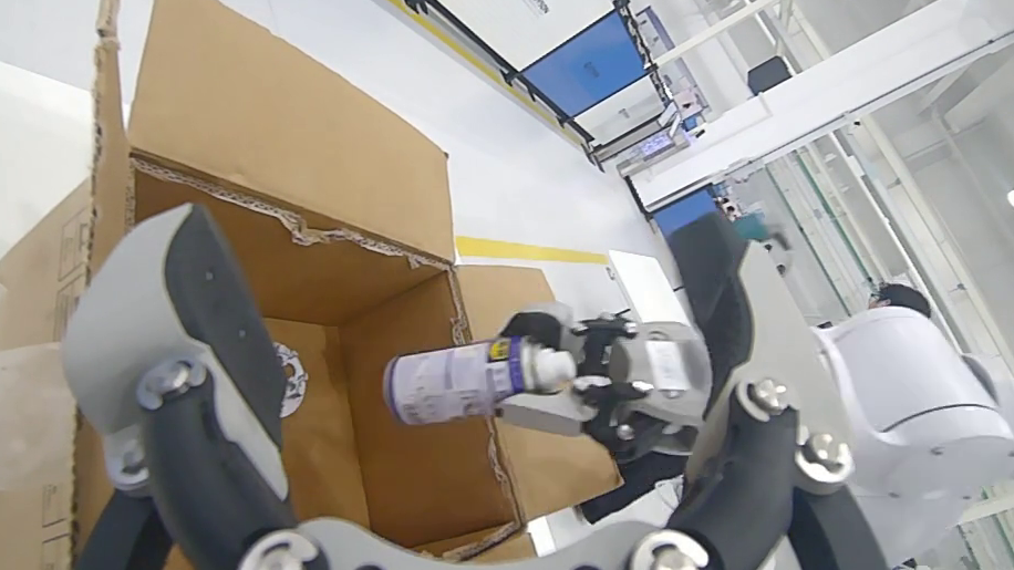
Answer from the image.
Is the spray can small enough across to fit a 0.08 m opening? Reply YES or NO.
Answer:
YES
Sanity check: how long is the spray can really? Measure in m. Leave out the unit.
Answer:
0.112
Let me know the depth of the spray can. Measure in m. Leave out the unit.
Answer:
0.302
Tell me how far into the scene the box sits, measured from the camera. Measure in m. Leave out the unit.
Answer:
0.383
